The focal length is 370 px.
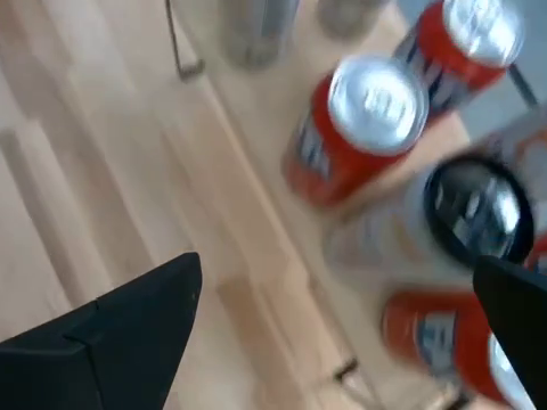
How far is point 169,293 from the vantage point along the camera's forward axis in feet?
0.288

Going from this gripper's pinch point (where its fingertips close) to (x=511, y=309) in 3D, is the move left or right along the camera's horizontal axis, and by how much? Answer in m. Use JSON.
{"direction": "right", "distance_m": 0.036}

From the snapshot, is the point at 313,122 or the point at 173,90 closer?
the point at 313,122

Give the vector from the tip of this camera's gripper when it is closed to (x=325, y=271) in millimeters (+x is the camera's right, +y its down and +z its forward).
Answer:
(19, 34, 180)

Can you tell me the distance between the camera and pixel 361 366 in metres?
0.277

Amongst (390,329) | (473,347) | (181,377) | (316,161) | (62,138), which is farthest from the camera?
(62,138)

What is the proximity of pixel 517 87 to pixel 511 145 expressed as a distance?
1800 millimetres

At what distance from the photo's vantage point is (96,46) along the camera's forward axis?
17.95 inches

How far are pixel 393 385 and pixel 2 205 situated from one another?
1.365ft

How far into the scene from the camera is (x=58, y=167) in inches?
16.59

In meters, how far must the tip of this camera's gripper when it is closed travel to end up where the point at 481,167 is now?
0.085

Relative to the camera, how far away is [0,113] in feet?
1.395

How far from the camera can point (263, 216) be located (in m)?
0.441

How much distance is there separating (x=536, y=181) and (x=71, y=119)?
0.452 m

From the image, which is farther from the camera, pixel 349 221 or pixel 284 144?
pixel 284 144

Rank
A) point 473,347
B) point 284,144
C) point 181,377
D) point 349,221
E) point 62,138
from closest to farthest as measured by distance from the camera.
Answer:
1. point 473,347
2. point 349,221
3. point 284,144
4. point 181,377
5. point 62,138

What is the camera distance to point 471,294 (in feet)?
0.645

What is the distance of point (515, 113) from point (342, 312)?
1.736 metres

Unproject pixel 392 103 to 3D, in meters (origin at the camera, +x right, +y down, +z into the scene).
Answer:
(0.063, -0.054, 0.188)

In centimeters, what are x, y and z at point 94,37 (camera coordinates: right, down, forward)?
(-21.2, -20.0, 45.8)

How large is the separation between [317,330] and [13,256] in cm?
32.6

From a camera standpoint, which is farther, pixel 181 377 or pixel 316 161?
pixel 181 377

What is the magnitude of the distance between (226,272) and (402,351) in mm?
227

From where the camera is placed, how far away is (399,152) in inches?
7.22

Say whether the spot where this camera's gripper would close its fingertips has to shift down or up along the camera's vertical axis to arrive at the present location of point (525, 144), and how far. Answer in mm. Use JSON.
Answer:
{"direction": "up", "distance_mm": 53}

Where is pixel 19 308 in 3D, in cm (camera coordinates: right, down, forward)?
(-24.9, 10.2, 38.8)

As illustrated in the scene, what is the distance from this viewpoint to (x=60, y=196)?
41.5 cm
